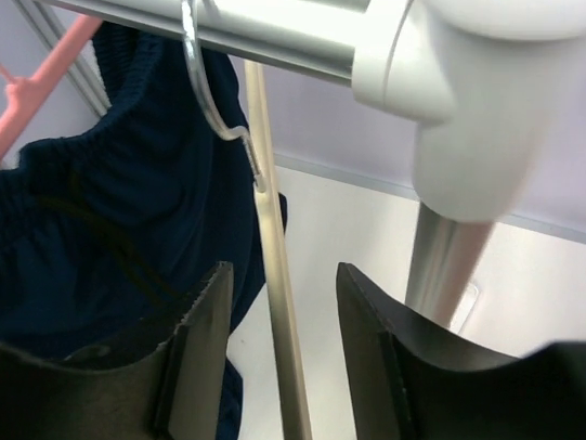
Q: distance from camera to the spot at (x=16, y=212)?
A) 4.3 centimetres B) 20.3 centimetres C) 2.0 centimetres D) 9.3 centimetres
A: B
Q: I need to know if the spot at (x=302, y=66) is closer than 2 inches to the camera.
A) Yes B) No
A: B
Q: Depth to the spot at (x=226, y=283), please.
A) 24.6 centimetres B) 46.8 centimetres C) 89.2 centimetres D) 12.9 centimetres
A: D
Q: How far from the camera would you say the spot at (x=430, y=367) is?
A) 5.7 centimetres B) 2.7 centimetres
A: A
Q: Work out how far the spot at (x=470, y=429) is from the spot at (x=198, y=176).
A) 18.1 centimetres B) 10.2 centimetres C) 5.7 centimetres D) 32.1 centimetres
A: D
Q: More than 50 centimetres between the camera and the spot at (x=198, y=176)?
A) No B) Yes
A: A
